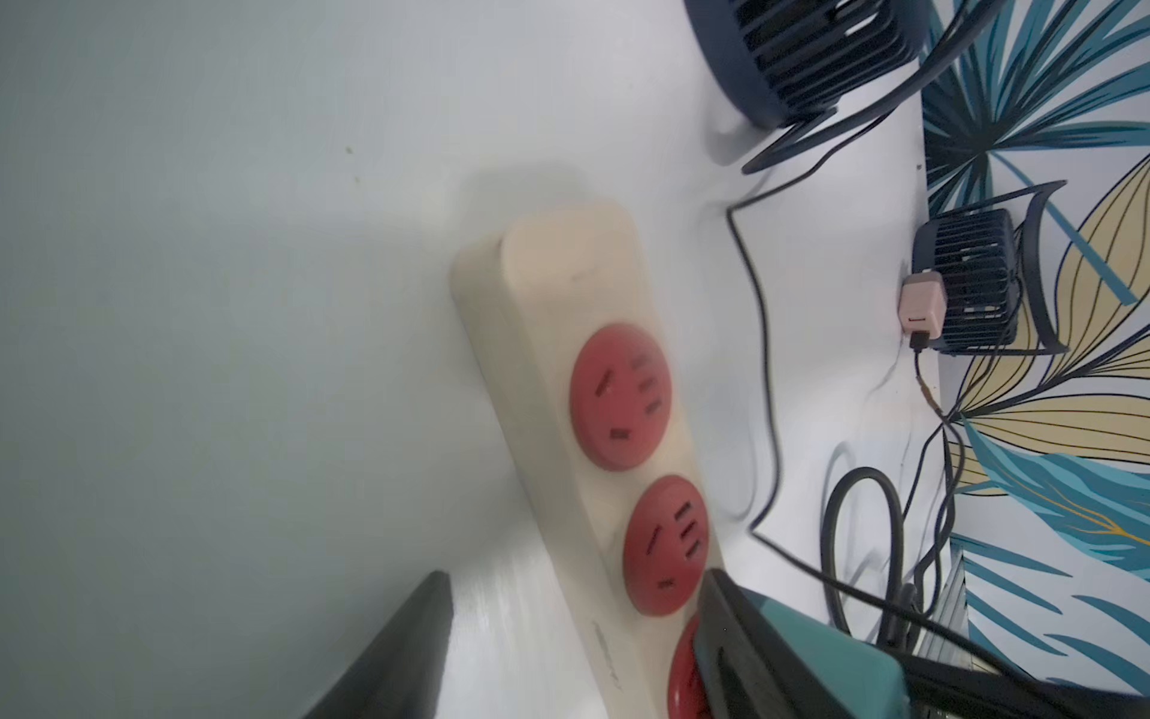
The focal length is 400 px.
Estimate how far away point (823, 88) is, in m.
0.188
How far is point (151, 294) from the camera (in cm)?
7.3
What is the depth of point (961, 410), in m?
0.512
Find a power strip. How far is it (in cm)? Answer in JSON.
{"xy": [548, 288], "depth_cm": 9.3}
